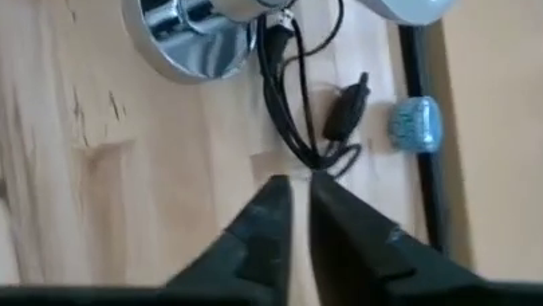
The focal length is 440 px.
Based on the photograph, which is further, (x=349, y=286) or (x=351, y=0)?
(x=351, y=0)

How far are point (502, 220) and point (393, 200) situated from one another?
0.276m

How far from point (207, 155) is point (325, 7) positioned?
0.650 feet

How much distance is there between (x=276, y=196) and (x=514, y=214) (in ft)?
2.339

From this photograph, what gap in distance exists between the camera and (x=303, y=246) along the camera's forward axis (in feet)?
1.140

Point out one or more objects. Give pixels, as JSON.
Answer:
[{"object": "thin black cord", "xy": [295, 110]}]

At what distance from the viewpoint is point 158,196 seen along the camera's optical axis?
0.273 meters

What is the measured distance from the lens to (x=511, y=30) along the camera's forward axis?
29.25 inches

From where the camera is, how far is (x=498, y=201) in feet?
2.105

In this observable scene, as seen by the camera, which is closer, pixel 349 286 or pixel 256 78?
pixel 349 286

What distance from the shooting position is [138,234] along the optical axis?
263 mm

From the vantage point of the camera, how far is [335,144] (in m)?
0.393

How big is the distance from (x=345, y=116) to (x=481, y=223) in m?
0.312

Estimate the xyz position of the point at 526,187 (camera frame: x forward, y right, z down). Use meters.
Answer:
(0.745, 0.430, 0.057)

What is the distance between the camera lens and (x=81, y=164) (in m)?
0.239

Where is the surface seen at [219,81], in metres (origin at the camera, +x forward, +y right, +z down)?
(0.312, -0.038, -0.052)

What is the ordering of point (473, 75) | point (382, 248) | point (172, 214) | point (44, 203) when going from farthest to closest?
point (473, 75)
point (172, 214)
point (44, 203)
point (382, 248)

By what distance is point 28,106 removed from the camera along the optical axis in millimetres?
220
